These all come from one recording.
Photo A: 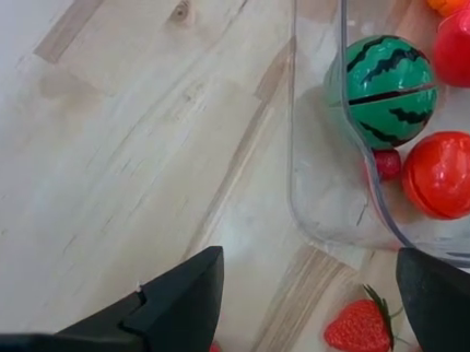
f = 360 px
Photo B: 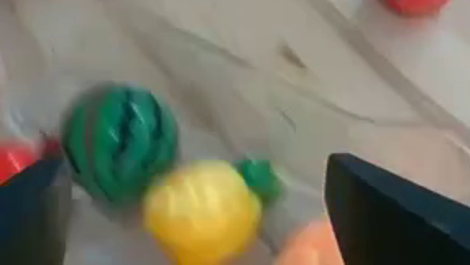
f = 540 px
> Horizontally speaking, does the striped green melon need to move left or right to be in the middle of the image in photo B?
right
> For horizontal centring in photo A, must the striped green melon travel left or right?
left
